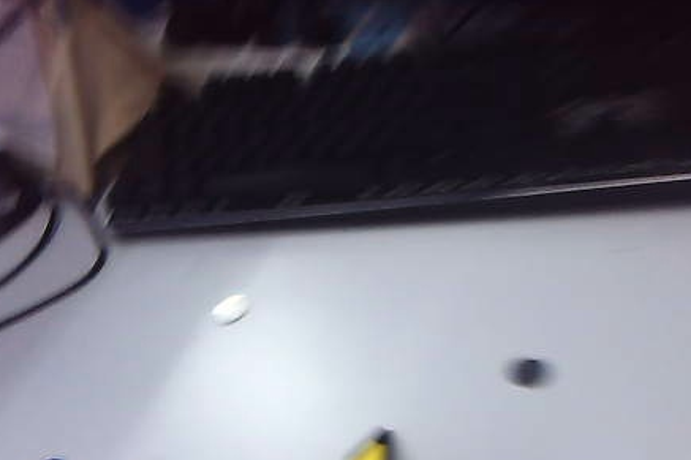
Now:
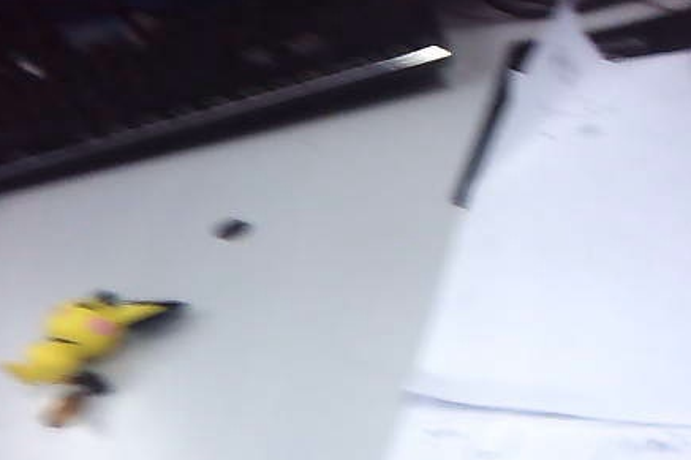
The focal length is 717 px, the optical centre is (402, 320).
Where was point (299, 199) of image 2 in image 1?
[613, 345]
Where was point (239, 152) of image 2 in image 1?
[534, 241]
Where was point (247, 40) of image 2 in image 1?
[562, 91]
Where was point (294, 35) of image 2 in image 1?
[625, 98]
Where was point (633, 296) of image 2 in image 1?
out of view
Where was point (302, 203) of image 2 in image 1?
[617, 352]
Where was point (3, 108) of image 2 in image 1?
[277, 132]
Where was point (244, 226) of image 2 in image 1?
[541, 371]
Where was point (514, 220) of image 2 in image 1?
out of view
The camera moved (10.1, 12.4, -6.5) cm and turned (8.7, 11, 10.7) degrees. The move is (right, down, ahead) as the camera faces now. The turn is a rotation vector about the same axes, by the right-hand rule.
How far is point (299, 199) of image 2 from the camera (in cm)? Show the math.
In image 1: (613, 345)
Lens distortion: small
With the camera's turn undone = (613, 345) rotated by (-8.7, -11, -10.7) degrees = (483, 426)
Disparity in y = 426 - 199 = 227 px
Pixels from centre = 426 - 320 = 106 px
Depth = (focal length * move down - pixels from centre * move ahead) / disparity = (717 * 12.4 - 106 * (-6.5)) / 227 = (8890.8 - (-689)) / 227 = 9579.8 / 227 = 42.2 cm
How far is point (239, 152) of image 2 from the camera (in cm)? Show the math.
In image 1: (534, 241)
Lens distortion: small
With the camera's turn undone = (534, 241) rotated by (-8.7, -11, -10.7) degrees = (389, 340)
Disparity in y = 340 - 152 = 188 px
Pixels from centre = 340 - 320 = 20 px
Depth = (focal length * move down - pixels from centre * move ahead) / disparity = (717 * 12.4 - 20 * (-6.5)) / 188 = (8890.8 - (-130)) / 188 = 9020.8 / 188 = 48.0 cm
